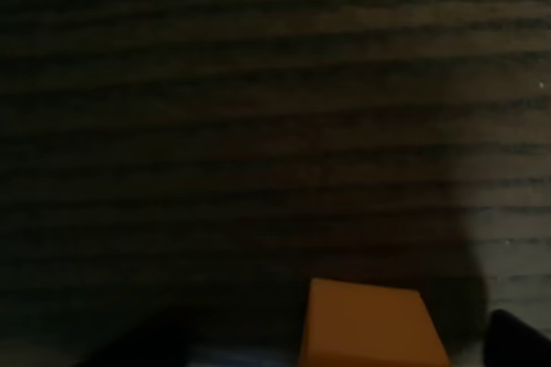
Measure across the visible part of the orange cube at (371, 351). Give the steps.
Real size ≈ 2.5 cm
Opposite edges: (304, 344), (448, 360)
Size in pixels = √((448 - 304)² + (360 - 344)²) = 145 px
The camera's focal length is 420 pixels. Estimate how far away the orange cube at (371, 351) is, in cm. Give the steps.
Distance = focal length · real size / size in pixels = 420 · 2.5 / 145 = 7.2 cm
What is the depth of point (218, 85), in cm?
8.6
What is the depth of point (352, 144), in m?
0.089
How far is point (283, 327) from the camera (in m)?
0.100
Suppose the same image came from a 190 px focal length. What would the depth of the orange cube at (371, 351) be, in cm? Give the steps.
Distance = focal length · real size / size in pixels = 190 · 2.5 / 145 = 3.3 cm
